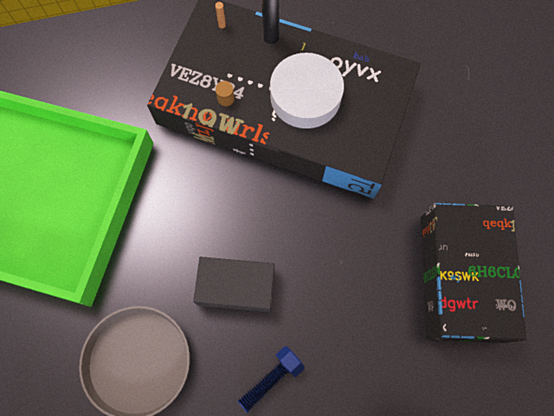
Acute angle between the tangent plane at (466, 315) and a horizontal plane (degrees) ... 0
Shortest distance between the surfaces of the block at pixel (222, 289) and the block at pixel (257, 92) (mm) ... 55
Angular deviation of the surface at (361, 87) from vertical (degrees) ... 90
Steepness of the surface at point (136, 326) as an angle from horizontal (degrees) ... 0
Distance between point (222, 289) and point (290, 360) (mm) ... 47
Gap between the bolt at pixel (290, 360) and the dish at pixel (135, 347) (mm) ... 26
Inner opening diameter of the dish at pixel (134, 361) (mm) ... 50
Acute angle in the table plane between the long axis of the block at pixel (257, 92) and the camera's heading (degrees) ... 71
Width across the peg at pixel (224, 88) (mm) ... 9
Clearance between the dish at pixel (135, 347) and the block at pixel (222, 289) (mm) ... 13
